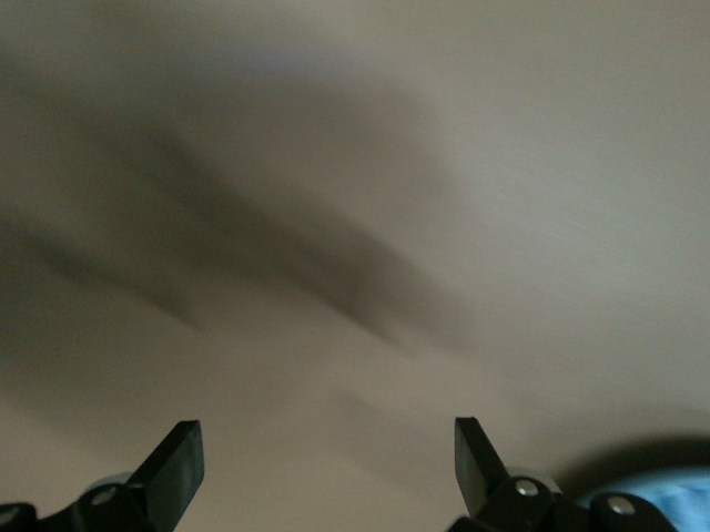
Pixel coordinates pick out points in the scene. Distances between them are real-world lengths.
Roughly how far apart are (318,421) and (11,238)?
0.195 meters

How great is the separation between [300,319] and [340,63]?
12.7 cm

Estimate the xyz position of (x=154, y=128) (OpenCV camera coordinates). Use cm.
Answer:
(-9.9, -6.8, 20.7)

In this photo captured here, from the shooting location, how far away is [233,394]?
24.3 centimetres

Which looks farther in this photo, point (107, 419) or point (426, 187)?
point (107, 419)

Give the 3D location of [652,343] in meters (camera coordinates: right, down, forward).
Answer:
(0.149, 0.038, 0.215)

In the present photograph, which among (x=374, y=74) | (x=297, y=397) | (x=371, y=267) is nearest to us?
(x=374, y=74)

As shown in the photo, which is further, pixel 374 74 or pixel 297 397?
pixel 297 397

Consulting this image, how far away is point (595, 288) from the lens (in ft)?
0.689

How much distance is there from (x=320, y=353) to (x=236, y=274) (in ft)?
0.199

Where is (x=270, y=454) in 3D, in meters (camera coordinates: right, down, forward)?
(-0.052, 0.110, 0.252)

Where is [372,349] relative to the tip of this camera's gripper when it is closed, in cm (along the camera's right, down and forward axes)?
(1.9, -1.6, 6.5)

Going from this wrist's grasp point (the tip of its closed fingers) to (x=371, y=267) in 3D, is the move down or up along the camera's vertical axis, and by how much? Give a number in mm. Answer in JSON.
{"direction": "up", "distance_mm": 60}

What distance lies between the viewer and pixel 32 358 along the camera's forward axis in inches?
9.77

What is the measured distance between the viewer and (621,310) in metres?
0.212

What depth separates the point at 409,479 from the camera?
0.248 m

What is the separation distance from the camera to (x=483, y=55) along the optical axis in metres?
0.187

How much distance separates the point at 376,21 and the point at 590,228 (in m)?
0.137

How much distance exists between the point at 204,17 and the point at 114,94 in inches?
2.27

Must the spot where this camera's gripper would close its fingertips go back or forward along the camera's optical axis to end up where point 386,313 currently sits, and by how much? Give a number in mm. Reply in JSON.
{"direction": "forward", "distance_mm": 59}

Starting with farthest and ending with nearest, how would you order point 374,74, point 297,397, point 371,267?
point 297,397
point 371,267
point 374,74

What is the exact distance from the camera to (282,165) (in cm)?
20.7

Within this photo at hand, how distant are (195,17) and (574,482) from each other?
0.308 meters

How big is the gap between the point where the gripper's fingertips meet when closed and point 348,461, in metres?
0.100

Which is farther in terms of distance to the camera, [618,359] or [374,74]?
[618,359]

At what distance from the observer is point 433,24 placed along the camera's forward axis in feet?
0.609

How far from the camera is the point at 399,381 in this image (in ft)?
0.761
